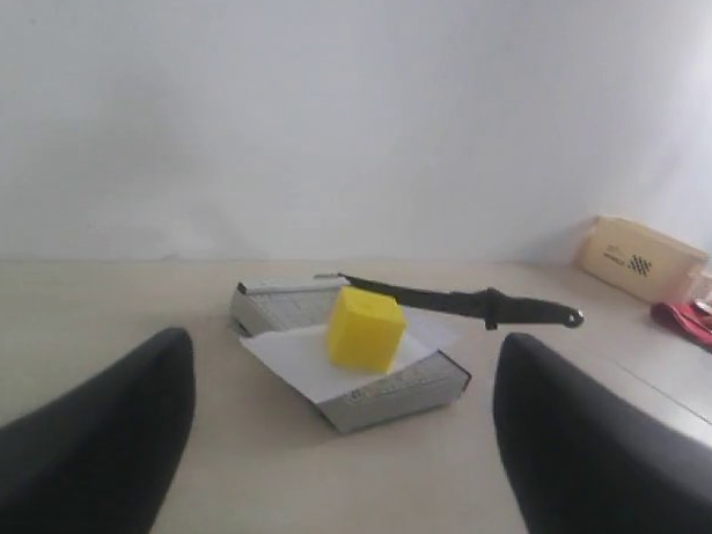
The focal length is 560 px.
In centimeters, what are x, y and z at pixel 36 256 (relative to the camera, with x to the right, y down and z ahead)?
(-36.3, -1.2, 63.5)

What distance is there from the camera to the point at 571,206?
1.310 meters

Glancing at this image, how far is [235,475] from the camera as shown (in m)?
0.443

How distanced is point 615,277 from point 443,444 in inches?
40.63

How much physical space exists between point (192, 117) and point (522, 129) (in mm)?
647

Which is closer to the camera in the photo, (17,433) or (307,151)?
(17,433)

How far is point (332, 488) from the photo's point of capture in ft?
1.518

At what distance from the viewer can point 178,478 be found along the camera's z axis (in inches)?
16.65

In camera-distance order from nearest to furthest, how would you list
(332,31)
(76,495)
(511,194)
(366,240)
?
(76,495) < (332,31) < (366,240) < (511,194)

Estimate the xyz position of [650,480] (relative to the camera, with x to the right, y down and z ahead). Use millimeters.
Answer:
(35, 25, 68)

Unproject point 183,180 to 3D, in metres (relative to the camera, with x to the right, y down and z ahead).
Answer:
(-0.217, -0.109, 0.695)

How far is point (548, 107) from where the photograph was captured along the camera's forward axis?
3.486 feet

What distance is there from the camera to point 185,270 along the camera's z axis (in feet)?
2.391

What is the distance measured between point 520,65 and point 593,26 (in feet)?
0.622

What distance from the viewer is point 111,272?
0.664 meters

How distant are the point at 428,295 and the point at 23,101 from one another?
48.1 centimetres

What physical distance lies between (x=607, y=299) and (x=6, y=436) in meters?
1.305

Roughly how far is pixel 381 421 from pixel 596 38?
0.867m

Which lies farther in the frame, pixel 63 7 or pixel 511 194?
pixel 511 194

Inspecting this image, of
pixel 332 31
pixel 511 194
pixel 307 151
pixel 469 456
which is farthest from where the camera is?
pixel 511 194

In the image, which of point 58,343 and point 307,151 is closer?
point 58,343

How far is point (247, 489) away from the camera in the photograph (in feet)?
1.425

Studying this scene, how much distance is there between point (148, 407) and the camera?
0.312ft
